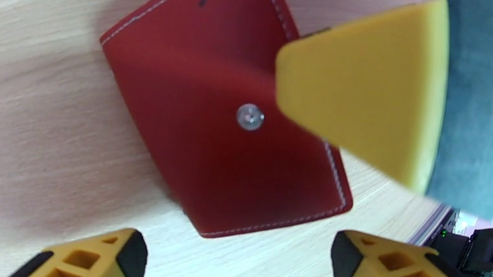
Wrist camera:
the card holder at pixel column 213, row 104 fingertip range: 2 in
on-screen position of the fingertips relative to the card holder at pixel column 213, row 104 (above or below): below
